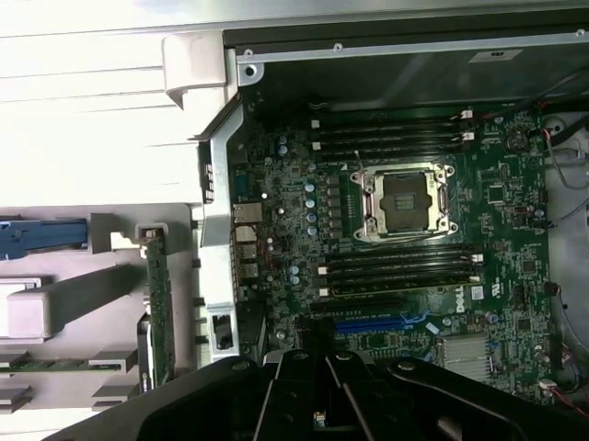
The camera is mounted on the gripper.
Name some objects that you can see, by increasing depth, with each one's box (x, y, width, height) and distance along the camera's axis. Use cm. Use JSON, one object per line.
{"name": "blue plastic part", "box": [0, 220, 87, 40], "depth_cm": 24.1}
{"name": "blue plastic part", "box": [235, 175, 13, 22], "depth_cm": 33.9}
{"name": "silver CPU socket", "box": [350, 163, 108, 80], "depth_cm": 34.8}
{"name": "blue plastic part", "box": [335, 311, 95, 23], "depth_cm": 34.9}
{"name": "green computer motherboard", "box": [230, 105, 321, 297], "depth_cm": 35.0}

